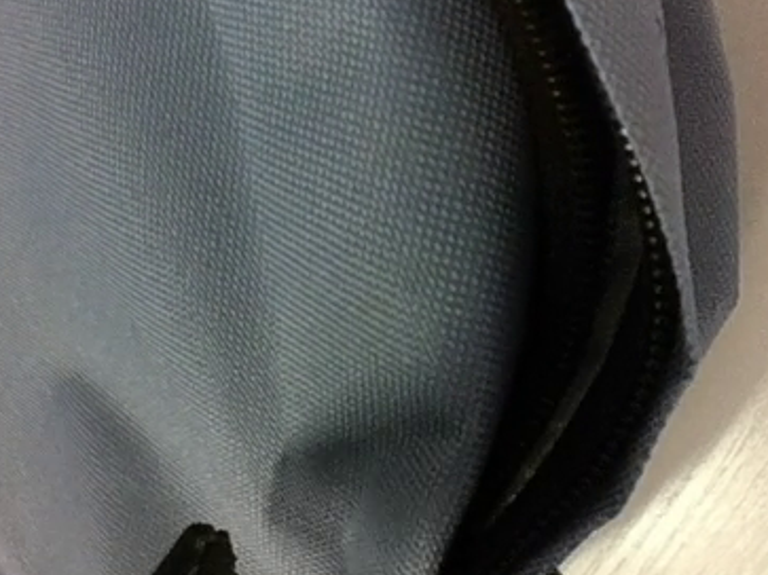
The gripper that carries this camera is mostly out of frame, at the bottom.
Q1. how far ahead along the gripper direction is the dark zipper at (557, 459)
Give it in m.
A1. 0.006 m

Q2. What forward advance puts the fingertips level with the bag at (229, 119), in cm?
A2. 5.6 cm

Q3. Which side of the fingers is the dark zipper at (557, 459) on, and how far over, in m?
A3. Right 0.025 m

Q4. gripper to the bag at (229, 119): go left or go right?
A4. Left

